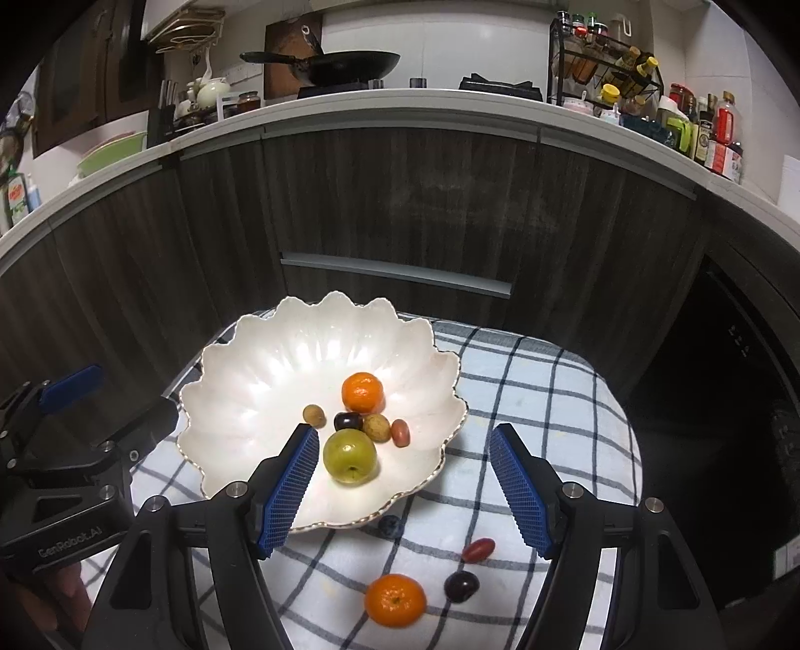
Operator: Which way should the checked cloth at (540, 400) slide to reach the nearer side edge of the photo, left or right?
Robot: Right.
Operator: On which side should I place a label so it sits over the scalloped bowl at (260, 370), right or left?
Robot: Left.
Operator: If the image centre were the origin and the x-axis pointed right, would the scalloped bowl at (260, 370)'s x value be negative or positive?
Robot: Negative.
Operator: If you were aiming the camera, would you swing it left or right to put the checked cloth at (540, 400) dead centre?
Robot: Right.
